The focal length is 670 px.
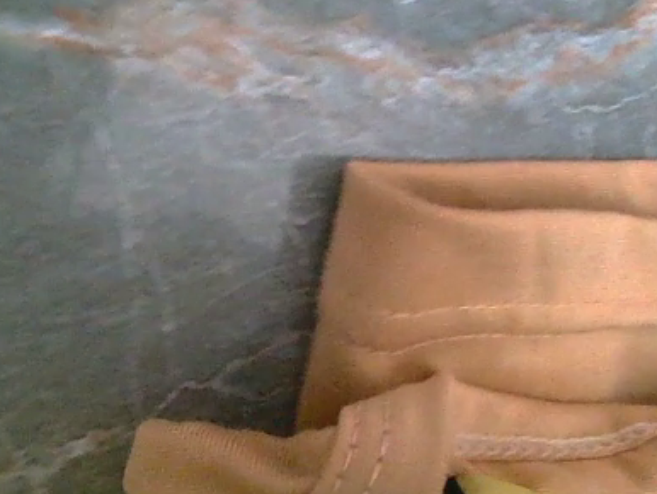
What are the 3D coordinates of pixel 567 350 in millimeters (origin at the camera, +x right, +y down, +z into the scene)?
(37, 16, 104)

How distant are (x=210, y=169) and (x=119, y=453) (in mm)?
38

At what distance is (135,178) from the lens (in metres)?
0.076

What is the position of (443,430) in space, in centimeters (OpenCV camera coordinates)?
(1.5, 2.3, 8.5)

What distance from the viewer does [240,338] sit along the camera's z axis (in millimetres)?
87

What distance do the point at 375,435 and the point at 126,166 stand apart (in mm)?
43

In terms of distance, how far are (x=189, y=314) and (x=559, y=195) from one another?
0.058 meters

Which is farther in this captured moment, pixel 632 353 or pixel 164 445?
pixel 632 353

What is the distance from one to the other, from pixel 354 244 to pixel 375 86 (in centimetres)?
2.1

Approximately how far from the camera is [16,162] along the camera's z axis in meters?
0.070

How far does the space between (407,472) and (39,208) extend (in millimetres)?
52

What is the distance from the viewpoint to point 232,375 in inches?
3.47

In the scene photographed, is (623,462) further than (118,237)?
Yes

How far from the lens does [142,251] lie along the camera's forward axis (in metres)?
0.078

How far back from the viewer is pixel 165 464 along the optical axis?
0.259ft

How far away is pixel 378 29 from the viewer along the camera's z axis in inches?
3.36

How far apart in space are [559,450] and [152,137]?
0.234 ft

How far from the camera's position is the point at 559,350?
0.103 meters

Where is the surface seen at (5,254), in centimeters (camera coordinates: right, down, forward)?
(-3.5, 0.1, 7.2)

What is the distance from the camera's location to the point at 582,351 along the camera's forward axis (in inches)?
4.17

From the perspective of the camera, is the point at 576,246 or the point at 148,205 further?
the point at 576,246
